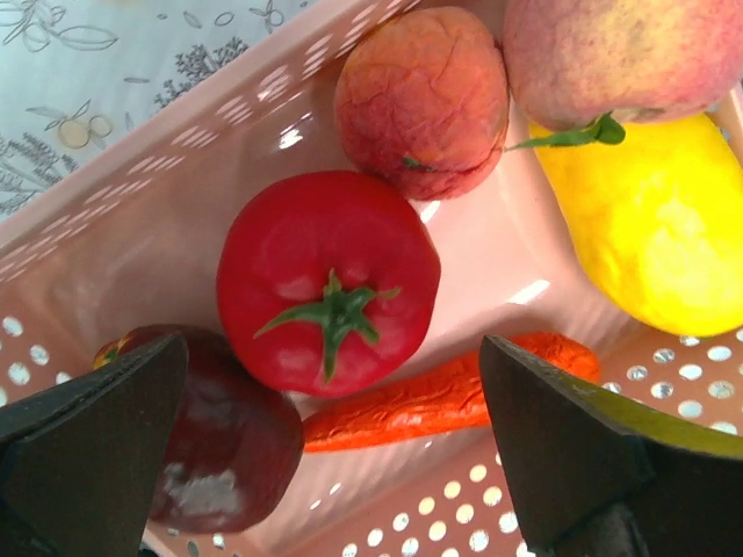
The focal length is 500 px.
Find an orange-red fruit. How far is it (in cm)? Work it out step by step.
Pixel: (420, 99)
Edges: (334, 118), (509, 93)
Apparent size = √((509 − 334)² + (118 − 93)²) = 177 px
Physical size ≈ 5.6 cm
Depth = focal length × physical size / apparent size = 500 × 5.6 / 177 = 15.8 cm
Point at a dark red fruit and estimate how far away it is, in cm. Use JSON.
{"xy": [226, 441], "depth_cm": 17.1}
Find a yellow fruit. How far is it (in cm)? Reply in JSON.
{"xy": [662, 221], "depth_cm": 18.2}
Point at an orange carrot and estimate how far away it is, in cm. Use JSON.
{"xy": [424, 402], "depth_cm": 22.2}
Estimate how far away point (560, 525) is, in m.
0.10
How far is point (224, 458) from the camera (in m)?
0.17
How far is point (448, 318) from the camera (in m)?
0.24
